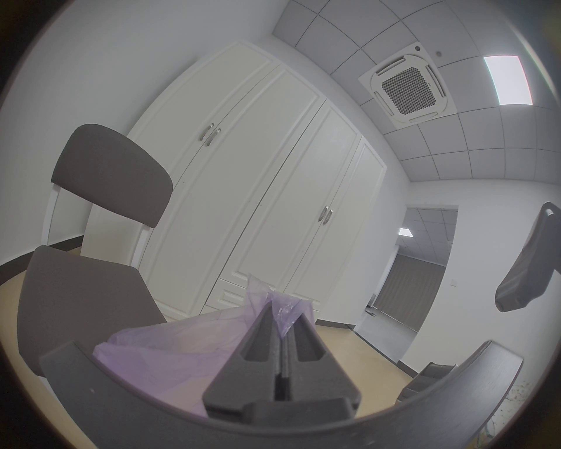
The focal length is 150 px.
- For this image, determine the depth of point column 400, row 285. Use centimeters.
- 496.9 cm.
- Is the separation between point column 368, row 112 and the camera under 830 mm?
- No.
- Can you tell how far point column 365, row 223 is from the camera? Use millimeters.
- 1077 mm.
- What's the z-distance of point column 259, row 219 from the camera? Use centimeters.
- 78.5 cm.
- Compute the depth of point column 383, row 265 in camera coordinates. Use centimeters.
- 215.7 cm.
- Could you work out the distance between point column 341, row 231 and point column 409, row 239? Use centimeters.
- 528.6 cm.
